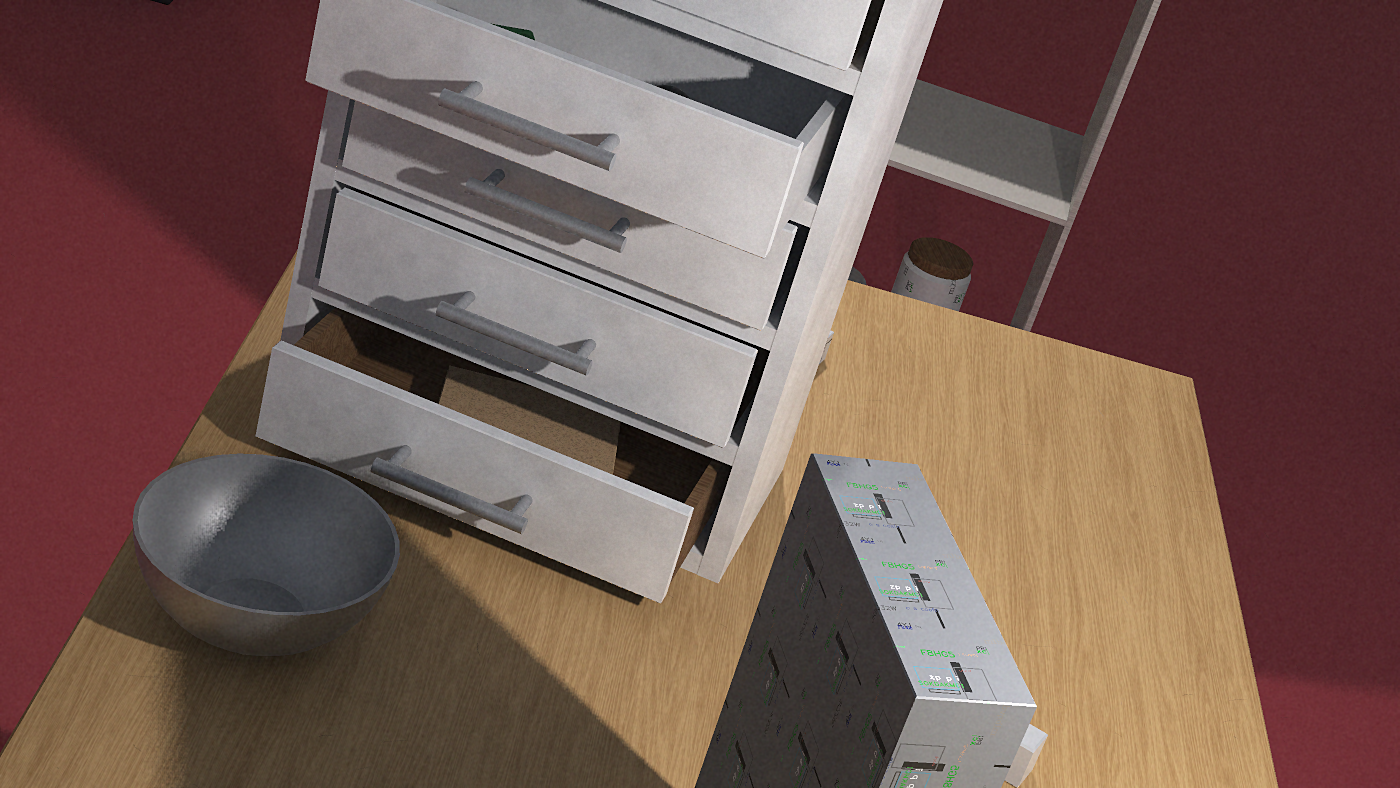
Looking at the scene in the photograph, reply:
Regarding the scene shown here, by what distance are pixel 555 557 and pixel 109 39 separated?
2262 millimetres

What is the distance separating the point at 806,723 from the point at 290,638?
358 millimetres

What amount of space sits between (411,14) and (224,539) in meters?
0.36

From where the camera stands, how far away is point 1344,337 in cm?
373.7

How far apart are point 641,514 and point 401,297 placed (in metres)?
0.23

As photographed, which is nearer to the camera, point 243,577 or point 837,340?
point 243,577

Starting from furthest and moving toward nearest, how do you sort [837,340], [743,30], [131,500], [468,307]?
[131,500] > [837,340] > [468,307] > [743,30]

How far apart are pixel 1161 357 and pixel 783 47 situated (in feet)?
7.44

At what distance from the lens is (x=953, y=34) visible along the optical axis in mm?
4519

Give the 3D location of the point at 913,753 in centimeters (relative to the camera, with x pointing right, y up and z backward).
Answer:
(9.7, -16.3, -98.2)

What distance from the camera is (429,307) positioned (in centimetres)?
148.2

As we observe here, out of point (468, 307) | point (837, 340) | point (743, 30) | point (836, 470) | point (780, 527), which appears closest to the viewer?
point (836, 470)

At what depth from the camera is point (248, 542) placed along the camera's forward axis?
139.7 centimetres

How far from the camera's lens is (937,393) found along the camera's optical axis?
6.051 feet

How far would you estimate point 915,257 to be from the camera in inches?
100.71

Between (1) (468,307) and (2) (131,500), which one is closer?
(1) (468,307)

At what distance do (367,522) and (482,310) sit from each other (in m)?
0.18

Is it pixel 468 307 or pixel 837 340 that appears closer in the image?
pixel 468 307

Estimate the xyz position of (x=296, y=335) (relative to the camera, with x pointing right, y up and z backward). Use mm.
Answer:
(-288, 42, -1539)

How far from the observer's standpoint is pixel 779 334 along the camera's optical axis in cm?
142.5

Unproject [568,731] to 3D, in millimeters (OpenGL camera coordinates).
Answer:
(-82, -211, -1348)

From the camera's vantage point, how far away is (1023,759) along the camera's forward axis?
1.41m

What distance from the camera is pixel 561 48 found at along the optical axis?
1.47m
